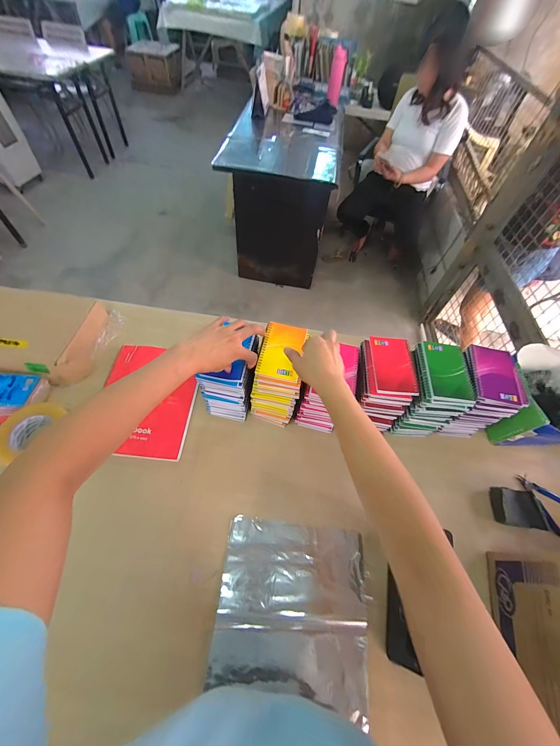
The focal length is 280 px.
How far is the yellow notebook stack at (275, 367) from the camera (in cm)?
64.5
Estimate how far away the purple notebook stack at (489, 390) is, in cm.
64.7
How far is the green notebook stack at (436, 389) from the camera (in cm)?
63.3
